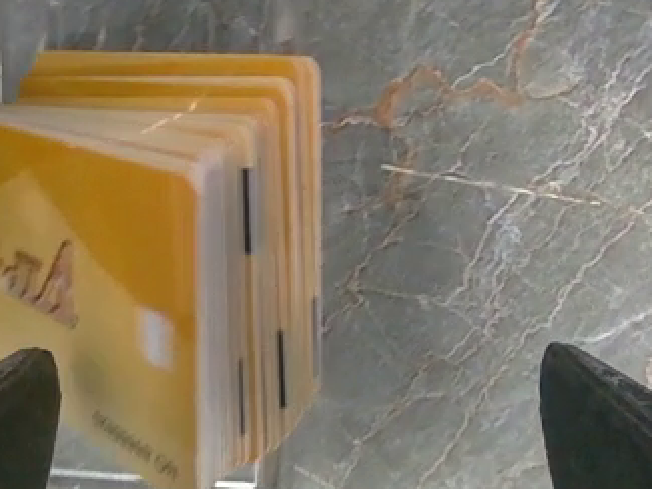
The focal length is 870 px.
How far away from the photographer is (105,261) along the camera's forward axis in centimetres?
13.7

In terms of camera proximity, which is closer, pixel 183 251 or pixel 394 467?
pixel 183 251

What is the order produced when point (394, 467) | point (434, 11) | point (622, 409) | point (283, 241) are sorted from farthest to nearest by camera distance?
point (394, 467) → point (434, 11) → point (283, 241) → point (622, 409)

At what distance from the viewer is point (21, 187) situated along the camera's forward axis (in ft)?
0.486

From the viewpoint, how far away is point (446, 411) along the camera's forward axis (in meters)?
0.197

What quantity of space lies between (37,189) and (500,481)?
0.402ft

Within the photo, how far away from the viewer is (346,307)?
0.635 feet

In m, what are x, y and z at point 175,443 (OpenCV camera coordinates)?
(-0.023, 0.031, 0.134)

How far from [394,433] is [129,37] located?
0.106 meters

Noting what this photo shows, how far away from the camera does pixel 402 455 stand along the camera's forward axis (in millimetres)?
200

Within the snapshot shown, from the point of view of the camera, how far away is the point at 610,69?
0.179 metres

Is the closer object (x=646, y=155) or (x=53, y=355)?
(x=53, y=355)

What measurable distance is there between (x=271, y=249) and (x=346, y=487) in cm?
9.0

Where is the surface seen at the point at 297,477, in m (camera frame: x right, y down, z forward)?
(-0.007, 0.055, 0.203)

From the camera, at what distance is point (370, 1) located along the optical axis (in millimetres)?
179

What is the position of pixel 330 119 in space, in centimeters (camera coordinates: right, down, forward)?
(0.1, -2.7, 18.5)

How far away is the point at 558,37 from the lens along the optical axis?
0.178 metres

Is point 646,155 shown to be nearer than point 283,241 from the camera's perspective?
No

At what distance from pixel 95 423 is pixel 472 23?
10.8cm

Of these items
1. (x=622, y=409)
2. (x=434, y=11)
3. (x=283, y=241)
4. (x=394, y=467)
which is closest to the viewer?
(x=622, y=409)

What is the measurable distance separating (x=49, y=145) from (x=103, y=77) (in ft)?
0.072

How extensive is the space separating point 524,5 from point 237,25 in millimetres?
59

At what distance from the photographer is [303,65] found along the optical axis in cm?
14.3
